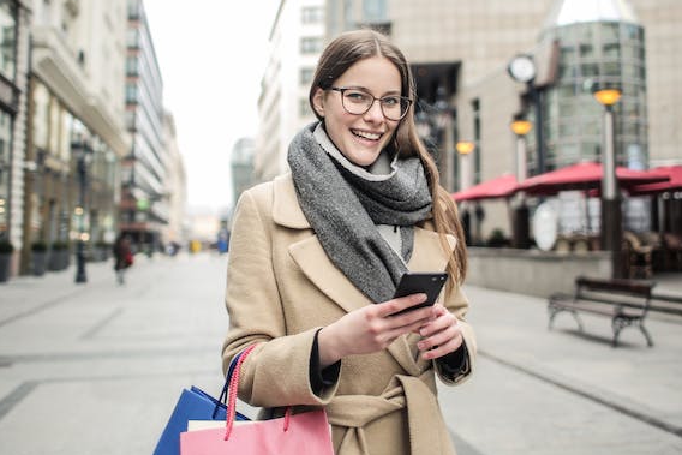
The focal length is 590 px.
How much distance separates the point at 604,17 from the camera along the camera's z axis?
2575 cm

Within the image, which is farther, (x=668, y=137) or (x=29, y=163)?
(x=668, y=137)

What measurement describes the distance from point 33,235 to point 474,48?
93.1 feet

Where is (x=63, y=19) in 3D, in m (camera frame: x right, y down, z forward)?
(-13.82, -10.33, 29.40)

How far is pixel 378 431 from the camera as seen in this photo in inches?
58.8

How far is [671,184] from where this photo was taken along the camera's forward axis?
1600 cm

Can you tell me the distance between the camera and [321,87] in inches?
64.6

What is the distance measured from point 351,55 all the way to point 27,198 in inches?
996

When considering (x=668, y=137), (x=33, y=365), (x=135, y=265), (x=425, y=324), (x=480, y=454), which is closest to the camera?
(x=425, y=324)

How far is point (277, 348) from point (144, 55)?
3217 inches

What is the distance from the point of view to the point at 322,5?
239 ft

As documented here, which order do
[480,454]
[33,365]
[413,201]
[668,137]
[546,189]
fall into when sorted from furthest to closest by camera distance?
[668,137] → [546,189] → [33,365] → [480,454] → [413,201]

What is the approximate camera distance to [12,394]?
19.9 ft

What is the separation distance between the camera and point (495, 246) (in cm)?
2066

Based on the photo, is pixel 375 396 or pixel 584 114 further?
pixel 584 114

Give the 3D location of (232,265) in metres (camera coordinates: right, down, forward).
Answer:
(-0.27, 0.10, 1.50)

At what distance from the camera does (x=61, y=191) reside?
97.4 ft

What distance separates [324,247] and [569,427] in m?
4.36

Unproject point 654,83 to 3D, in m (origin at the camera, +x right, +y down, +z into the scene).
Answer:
(18.38, -8.44, 34.58)

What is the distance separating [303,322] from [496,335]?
8.77 meters

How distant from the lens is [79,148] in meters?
20.7

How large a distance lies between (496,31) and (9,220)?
30931mm

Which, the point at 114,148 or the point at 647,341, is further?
the point at 114,148
